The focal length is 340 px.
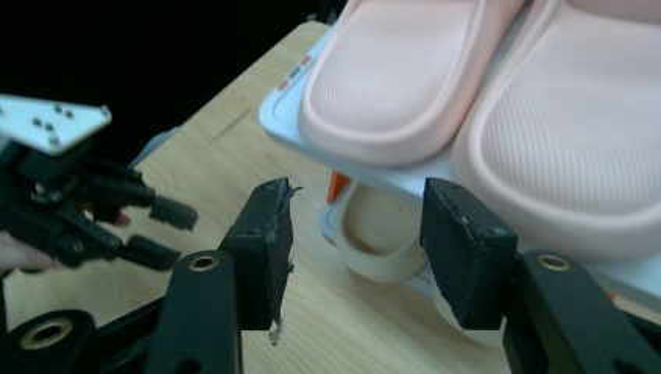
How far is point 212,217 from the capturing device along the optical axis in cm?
40.1

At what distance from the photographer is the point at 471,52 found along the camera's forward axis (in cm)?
18.4

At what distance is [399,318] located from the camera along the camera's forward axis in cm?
29.6

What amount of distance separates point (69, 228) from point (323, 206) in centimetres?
22.5

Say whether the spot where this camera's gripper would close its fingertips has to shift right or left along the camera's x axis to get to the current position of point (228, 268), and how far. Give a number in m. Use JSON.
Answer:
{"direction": "left", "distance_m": 0.029}

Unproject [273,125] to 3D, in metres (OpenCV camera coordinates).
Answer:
(-0.035, -0.039, 0.214)

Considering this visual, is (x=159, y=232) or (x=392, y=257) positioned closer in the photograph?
(x=392, y=257)

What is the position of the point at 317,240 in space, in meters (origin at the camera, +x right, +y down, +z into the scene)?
(-0.013, 0.057, 0.355)

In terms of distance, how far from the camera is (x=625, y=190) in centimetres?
12.6

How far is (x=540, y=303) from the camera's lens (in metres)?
0.061

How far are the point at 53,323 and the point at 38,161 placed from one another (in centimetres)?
22.6

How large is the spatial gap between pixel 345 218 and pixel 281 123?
112 mm

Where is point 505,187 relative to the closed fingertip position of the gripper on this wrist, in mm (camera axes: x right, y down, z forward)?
(66, -6, 32)

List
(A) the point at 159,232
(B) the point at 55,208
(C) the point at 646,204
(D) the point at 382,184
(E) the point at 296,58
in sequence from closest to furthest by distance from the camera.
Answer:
1. (C) the point at 646,204
2. (D) the point at 382,184
3. (B) the point at 55,208
4. (A) the point at 159,232
5. (E) the point at 296,58

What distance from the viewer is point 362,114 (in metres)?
0.186

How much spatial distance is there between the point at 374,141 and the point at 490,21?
0.333 feet

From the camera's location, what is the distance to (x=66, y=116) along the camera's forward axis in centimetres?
24.3

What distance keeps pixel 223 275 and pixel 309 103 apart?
152 mm

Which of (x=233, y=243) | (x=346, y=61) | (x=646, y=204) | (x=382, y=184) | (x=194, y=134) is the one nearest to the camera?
(x=233, y=243)

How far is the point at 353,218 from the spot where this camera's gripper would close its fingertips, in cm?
18.6

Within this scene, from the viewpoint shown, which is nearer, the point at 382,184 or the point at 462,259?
the point at 462,259

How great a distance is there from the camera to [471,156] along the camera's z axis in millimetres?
156

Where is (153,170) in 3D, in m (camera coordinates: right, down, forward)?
(-0.243, -0.022, 0.466)

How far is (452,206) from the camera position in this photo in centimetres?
8.6

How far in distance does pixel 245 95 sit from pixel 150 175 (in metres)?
0.176

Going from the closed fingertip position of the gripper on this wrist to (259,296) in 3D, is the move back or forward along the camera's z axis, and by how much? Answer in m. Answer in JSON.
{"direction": "back", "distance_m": 0.038}

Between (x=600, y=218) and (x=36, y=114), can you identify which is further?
(x=36, y=114)
